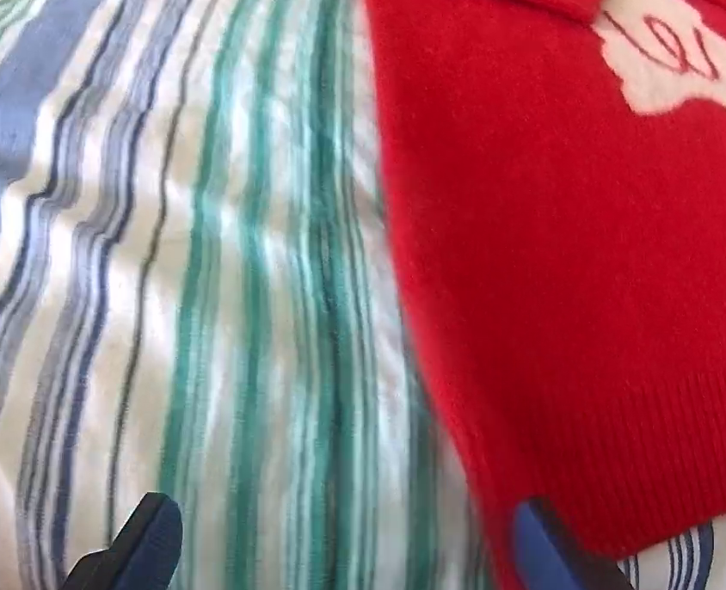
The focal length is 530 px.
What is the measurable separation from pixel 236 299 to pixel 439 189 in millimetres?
74

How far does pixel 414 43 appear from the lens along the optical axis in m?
0.209

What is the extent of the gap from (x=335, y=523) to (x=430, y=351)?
0.172ft

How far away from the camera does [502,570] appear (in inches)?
4.58

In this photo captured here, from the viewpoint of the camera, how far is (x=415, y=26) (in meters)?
0.215

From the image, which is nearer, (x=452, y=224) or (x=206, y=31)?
(x=452, y=224)

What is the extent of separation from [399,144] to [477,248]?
0.157ft

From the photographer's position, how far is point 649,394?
14.1 cm

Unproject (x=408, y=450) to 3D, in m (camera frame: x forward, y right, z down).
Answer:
(0.135, 0.012, 0.040)

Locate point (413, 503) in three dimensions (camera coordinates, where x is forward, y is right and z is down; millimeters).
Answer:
(129, 13, 53)

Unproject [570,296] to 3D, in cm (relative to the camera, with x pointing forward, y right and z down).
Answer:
(15.6, 6.4, -0.1)

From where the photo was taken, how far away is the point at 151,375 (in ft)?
0.467

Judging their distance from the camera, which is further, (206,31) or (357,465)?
(206,31)

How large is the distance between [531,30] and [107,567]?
25.8 cm

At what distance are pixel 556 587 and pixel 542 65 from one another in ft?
0.668

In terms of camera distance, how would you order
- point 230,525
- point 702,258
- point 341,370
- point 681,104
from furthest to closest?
point 681,104, point 702,258, point 341,370, point 230,525

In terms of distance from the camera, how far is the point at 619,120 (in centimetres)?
19.6

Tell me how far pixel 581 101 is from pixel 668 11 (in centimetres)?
13.7

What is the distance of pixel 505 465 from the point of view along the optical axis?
129mm

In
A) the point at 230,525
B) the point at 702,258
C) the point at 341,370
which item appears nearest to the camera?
the point at 230,525

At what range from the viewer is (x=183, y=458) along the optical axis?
13.2cm

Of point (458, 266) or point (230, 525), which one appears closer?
point (230, 525)

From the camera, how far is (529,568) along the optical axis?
97mm
